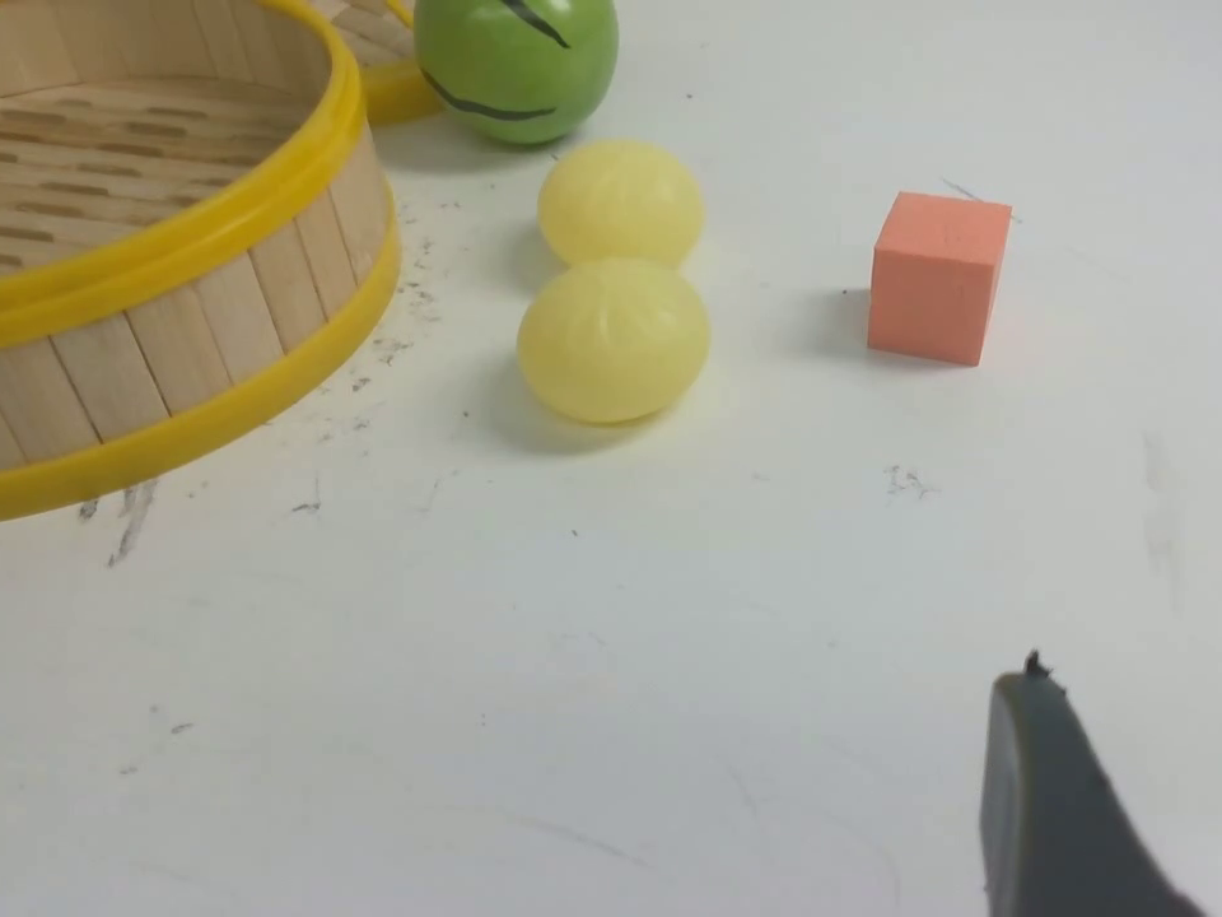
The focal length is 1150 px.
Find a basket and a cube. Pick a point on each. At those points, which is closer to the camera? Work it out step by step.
Basket: pixel (133, 246), depth ≈ 29.3 cm
Cube: pixel (941, 246), depth ≈ 33.5 cm
Depths: 29.3 < 33.5
Answer: basket
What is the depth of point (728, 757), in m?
0.258
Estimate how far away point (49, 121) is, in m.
0.426
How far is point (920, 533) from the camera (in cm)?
30.6
